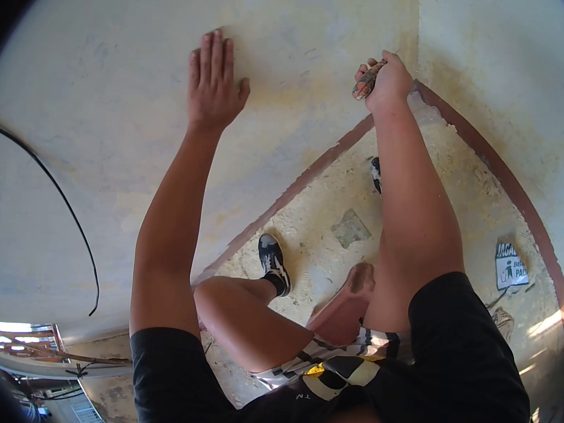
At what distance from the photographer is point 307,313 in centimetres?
78.7

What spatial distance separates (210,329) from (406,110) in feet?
1.652

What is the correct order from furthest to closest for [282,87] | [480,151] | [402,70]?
[480,151] > [282,87] > [402,70]

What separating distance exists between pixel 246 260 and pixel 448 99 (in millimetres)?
998

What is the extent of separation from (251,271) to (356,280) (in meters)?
0.477

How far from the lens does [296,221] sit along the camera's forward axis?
847 millimetres

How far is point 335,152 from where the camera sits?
747mm

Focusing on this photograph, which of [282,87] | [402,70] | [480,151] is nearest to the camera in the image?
[402,70]

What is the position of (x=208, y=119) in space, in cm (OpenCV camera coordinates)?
(-11.2, -13.8, 30.1)

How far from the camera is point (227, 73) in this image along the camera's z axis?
10.91 inches

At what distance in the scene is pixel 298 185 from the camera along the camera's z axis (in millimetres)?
783

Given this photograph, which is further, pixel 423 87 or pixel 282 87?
pixel 423 87

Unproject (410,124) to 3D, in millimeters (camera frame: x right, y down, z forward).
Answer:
(153, -107, 220)

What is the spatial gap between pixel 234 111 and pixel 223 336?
416 millimetres

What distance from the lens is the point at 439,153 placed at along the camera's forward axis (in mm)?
633

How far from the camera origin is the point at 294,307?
81.4 cm

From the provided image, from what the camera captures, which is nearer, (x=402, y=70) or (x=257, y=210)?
(x=402, y=70)

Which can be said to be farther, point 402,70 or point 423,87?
point 423,87

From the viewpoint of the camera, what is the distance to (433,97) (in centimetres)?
57.5

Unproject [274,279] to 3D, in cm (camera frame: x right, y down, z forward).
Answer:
(-2.9, 24.2, 76.0)

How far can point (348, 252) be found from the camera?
0.749 meters

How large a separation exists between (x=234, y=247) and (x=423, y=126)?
87.8 cm

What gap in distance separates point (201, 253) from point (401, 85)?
746 millimetres
